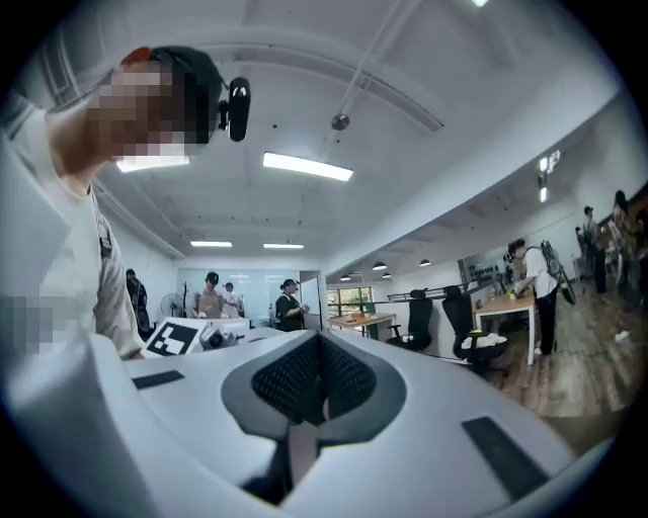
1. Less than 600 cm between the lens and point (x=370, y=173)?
yes
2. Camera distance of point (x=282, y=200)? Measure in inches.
about 145.1 in
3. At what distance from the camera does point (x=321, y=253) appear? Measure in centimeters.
about 605.5 cm
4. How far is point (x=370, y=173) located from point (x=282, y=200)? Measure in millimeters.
about 2172 mm
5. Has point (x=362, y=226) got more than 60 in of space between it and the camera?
yes
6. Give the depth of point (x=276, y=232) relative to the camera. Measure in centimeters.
about 514.3 cm
